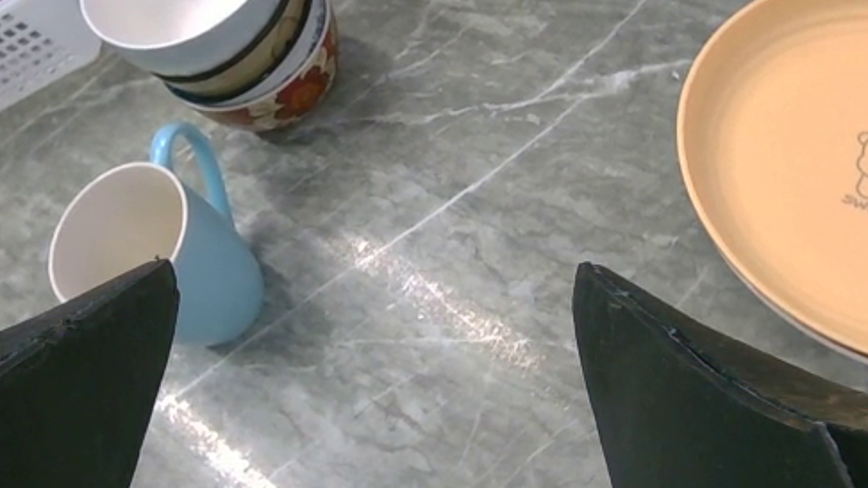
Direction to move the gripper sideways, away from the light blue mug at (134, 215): right.
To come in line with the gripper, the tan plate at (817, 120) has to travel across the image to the left.
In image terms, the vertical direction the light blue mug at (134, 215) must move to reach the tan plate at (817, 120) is up.
